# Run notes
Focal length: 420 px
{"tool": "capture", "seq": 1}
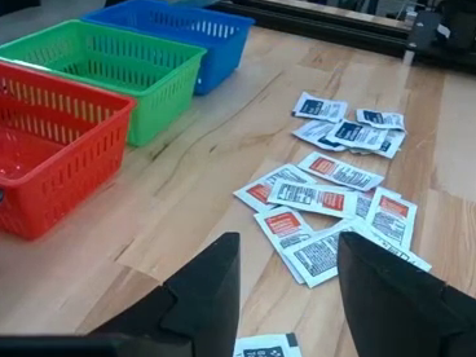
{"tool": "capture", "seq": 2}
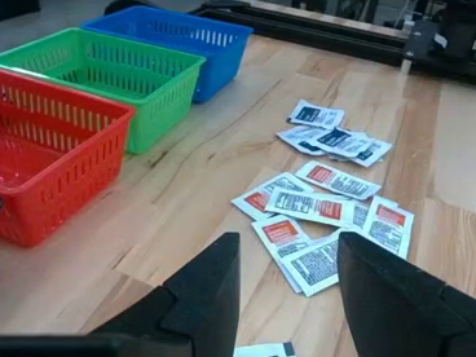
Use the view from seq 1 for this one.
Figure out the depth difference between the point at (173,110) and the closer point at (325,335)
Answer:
15.8 centimeters
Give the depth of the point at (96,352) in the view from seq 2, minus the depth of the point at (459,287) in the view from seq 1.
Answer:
-21.6 centimeters
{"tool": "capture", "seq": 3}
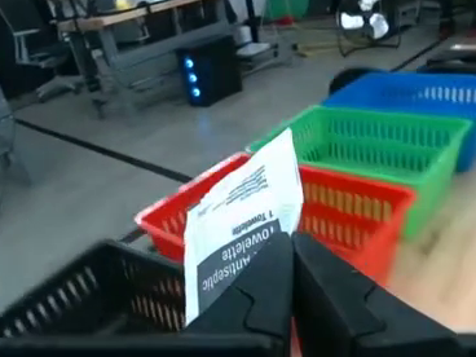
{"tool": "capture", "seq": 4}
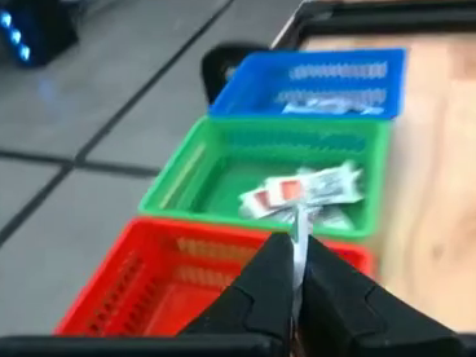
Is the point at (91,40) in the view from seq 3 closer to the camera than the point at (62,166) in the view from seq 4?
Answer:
nope
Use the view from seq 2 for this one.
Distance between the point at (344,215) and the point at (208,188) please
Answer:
10.4 centimeters
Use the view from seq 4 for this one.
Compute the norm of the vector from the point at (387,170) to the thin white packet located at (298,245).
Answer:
26.3 centimeters
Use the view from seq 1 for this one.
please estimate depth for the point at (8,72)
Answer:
33.1 centimeters
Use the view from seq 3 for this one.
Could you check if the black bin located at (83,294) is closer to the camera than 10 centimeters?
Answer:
nope
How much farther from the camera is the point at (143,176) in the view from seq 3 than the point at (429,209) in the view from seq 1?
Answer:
232.5 centimeters
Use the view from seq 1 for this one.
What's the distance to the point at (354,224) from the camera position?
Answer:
28.7 centimeters
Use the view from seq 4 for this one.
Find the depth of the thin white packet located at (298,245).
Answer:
9.7 centimeters
